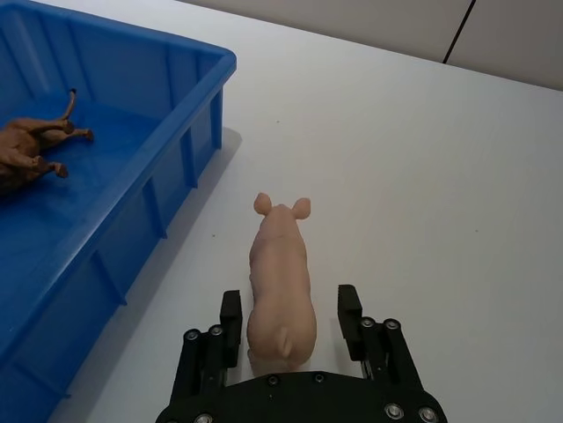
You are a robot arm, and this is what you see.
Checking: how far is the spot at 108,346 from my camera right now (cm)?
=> 16.9 centimetres.
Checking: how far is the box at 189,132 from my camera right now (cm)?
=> 20.3 centimetres.
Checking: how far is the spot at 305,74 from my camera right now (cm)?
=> 38.1 centimetres.
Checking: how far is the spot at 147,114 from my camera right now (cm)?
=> 28.5 centimetres.
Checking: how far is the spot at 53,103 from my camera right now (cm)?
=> 28.5 centimetres.
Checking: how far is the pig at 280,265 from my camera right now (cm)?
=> 15.8 centimetres.
